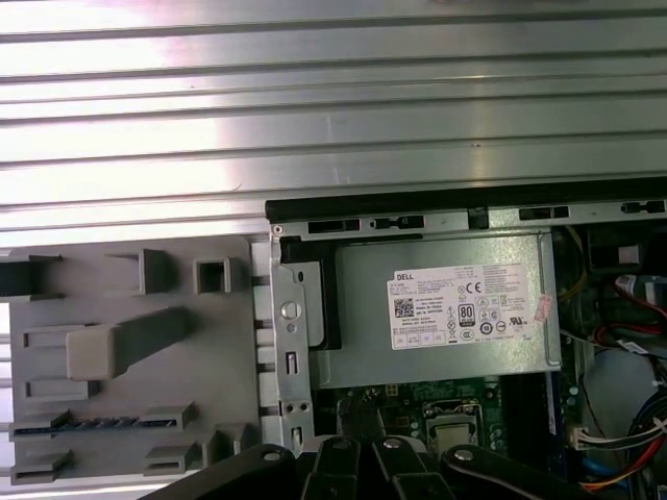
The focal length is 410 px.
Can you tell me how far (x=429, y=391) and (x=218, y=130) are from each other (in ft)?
1.000

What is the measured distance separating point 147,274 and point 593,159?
0.417m

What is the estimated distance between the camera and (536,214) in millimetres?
217

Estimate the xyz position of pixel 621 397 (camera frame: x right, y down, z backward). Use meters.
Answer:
(0.265, 0.130, -0.373)

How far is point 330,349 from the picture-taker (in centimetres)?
21.2

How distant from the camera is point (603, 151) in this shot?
1.276 ft

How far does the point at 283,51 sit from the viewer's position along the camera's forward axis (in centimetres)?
38.7

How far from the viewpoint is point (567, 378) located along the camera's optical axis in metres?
0.362

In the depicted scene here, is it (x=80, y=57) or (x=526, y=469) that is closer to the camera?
(x=526, y=469)

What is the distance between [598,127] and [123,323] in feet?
1.441

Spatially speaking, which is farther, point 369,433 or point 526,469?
point 369,433

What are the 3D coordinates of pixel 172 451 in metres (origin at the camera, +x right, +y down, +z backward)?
(-0.139, 0.170, -0.356)

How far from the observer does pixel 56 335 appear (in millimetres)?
360

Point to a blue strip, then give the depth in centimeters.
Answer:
(93, 424), 35.5 centimeters

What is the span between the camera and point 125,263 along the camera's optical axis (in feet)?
1.221

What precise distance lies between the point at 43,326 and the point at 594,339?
1.578 ft

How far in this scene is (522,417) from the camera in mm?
360

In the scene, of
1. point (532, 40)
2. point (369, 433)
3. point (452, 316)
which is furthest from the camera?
point (532, 40)
